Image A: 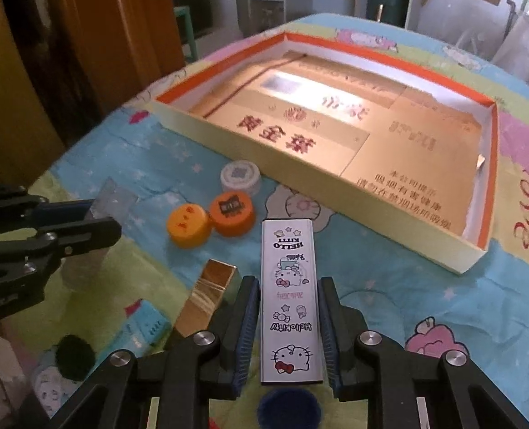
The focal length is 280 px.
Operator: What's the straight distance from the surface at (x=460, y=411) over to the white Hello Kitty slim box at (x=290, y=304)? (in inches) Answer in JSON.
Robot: {"value_in": 3.2}
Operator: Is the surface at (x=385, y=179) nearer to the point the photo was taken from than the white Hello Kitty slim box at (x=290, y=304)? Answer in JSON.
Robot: {"value": false}
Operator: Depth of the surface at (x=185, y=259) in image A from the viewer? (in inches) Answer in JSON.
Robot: {"value_in": 7.0}
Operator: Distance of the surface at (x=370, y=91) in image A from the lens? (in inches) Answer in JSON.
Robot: {"value_in": 10.9}
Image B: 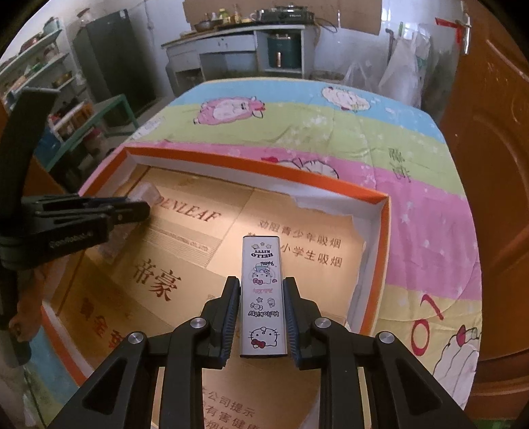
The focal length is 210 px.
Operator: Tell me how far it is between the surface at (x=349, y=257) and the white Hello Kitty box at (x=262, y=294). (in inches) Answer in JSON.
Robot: {"value_in": 2.8}
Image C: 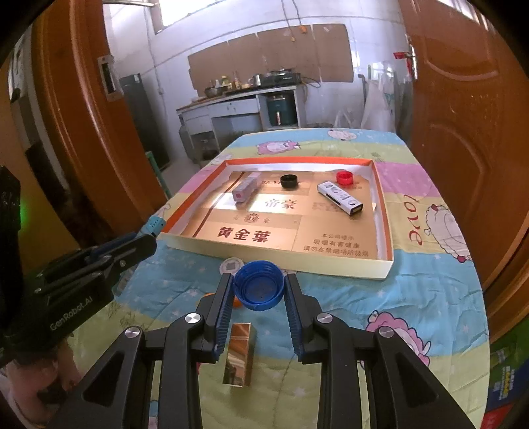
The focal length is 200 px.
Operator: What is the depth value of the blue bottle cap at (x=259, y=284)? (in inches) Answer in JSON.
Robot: {"value_in": 4.7}
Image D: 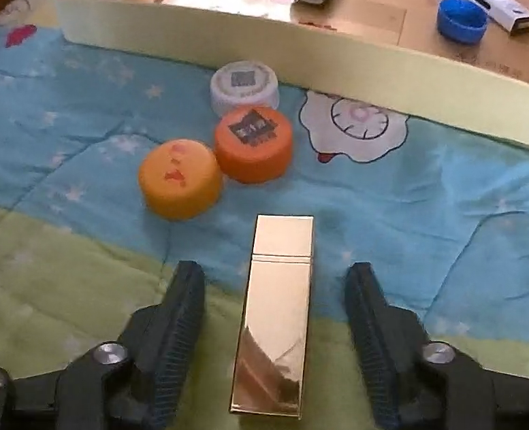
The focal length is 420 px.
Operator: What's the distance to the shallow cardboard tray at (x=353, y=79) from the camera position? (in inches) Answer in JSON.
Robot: {"value_in": 6.7}
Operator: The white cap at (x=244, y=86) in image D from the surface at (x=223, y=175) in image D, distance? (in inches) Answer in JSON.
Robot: {"value_in": 1.6}
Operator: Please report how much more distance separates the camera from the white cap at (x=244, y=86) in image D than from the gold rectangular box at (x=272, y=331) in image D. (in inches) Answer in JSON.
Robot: {"value_in": 2.4}
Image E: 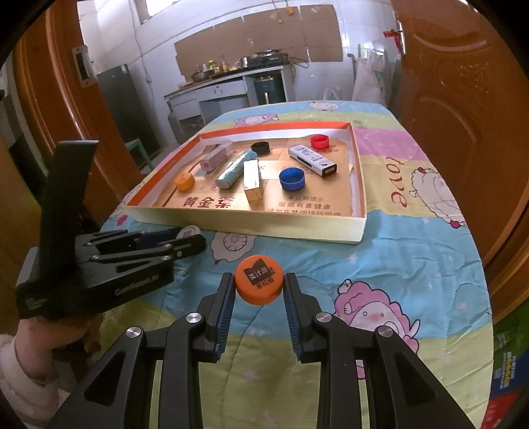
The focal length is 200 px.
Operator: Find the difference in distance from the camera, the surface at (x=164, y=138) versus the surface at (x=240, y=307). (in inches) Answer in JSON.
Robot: {"value_in": 95.0}
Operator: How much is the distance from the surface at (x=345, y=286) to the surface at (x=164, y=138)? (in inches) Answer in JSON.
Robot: {"value_in": 123.2}
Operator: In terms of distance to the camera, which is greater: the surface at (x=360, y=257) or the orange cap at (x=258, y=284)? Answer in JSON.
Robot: {"value": "surface at (x=360, y=257)"}
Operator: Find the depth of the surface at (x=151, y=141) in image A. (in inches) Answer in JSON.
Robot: {"value_in": 10.0}
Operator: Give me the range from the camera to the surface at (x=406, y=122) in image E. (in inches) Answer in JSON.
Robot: {"value_in": 27.8}
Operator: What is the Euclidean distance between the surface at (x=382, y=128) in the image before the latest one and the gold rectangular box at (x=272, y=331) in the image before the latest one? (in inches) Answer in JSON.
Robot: {"value_in": 4.0}
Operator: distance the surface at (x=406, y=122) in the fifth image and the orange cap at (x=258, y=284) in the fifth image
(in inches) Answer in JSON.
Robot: {"value_in": 42.1}
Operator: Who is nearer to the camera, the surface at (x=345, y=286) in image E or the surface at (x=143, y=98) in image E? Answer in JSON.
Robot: {"value": "surface at (x=345, y=286) in image E"}
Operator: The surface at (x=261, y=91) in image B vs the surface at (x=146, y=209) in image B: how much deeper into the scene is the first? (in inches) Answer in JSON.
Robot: {"value_in": 6.6}
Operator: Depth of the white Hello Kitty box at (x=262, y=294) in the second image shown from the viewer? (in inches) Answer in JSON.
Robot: {"value_in": 4.5}
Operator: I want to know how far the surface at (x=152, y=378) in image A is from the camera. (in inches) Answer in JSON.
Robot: {"value_in": 2.5}
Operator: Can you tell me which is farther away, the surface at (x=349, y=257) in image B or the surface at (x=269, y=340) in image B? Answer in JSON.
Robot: {"value": "surface at (x=349, y=257) in image B"}
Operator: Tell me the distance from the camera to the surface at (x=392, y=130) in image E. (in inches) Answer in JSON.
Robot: {"value_in": 12.7}
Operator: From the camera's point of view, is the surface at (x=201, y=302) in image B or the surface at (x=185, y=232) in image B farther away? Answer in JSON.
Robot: {"value": "surface at (x=185, y=232) in image B"}
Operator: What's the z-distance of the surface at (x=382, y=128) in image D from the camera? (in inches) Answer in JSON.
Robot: {"value_in": 6.7}
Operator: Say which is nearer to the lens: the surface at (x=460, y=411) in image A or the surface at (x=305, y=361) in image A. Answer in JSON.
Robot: {"value": "surface at (x=460, y=411) in image A"}
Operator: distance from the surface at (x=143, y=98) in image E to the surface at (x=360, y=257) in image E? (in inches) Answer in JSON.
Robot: {"value_in": 124.9}
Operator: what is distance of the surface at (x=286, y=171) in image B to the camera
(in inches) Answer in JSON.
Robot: {"value_in": 6.3}
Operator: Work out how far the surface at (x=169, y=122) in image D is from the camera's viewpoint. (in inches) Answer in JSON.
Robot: {"value_in": 6.9}
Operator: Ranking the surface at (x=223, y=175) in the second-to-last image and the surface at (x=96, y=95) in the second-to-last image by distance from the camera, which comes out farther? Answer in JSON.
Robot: {"value": "surface at (x=96, y=95) in the second-to-last image"}
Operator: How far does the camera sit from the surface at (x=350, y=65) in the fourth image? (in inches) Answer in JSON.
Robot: {"value_in": 6.5}
